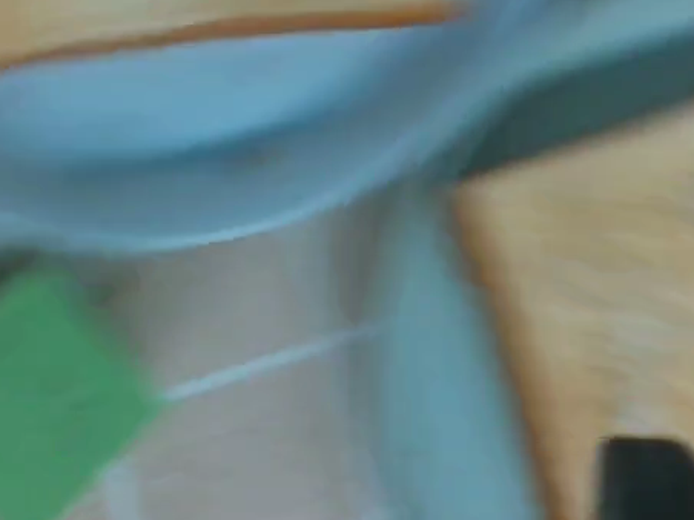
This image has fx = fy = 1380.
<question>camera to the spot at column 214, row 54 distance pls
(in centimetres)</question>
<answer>28.3 cm</answer>
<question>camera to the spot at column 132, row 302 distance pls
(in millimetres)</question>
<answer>282 mm</answer>
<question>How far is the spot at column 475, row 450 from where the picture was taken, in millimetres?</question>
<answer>305 mm</answer>
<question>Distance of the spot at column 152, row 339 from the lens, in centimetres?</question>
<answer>28.4 cm</answer>
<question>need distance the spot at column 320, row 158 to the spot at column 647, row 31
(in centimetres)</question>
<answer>8.7 cm</answer>
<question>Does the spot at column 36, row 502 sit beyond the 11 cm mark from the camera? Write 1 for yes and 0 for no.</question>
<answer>1</answer>
